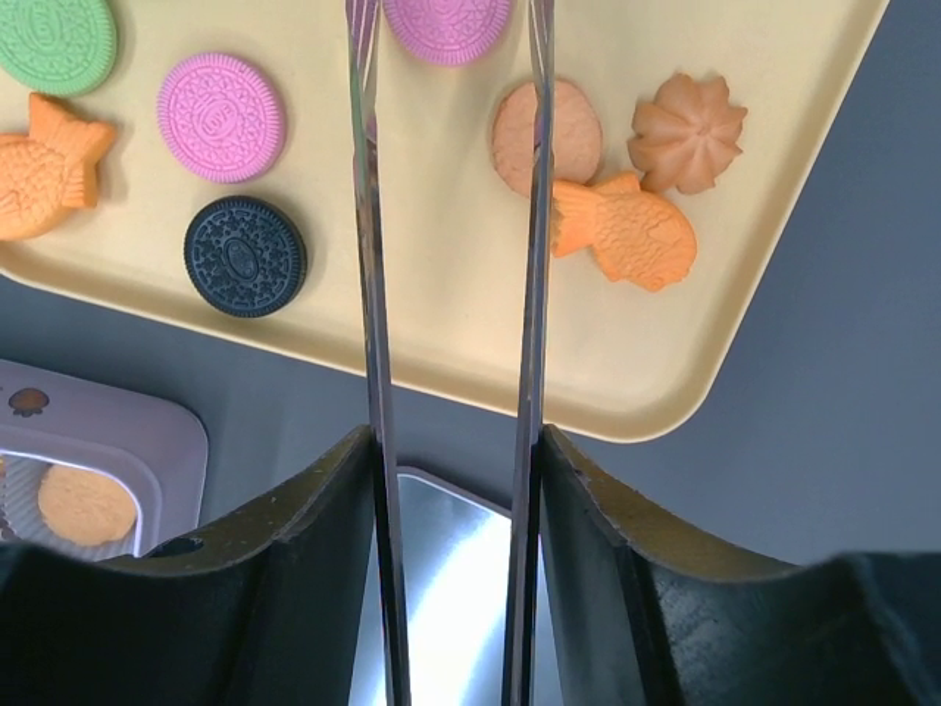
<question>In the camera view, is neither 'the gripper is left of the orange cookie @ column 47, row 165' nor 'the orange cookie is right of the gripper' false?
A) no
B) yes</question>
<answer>A</answer>
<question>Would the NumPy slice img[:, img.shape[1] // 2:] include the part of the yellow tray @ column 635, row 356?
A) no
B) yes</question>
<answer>B</answer>
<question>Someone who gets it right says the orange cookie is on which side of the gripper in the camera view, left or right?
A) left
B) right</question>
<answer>A</answer>
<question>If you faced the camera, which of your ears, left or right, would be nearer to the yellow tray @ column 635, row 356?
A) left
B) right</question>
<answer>A</answer>
